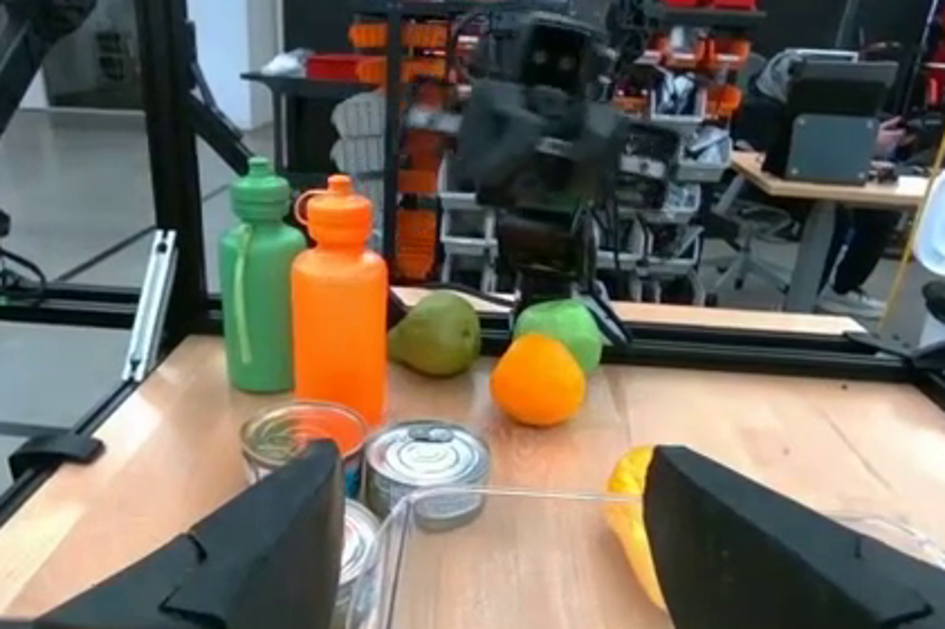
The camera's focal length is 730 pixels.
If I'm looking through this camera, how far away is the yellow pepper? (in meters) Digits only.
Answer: 0.44
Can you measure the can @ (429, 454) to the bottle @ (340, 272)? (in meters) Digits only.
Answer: 0.15
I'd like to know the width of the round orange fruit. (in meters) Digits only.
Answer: 0.07
